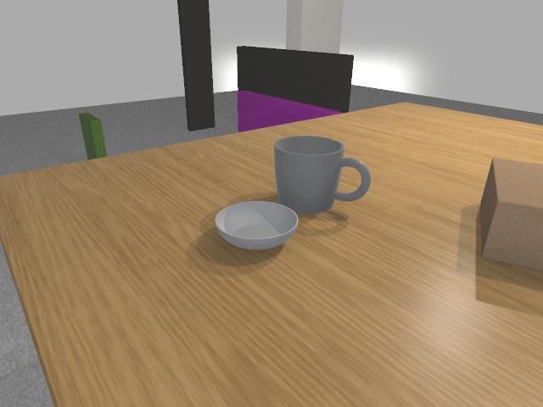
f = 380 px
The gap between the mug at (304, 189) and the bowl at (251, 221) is 29 millimetres.
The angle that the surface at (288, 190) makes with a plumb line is 7°.
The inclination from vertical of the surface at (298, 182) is 5°.
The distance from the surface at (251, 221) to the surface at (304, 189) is 68 millimetres.
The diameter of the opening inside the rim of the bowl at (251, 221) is 78 millimetres.
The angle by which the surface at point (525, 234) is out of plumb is 0°.
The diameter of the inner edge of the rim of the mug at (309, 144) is 74 millimetres.
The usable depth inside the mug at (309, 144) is 66 millimetres.
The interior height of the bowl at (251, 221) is 20 millimetres.
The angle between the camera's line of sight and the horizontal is 25°.
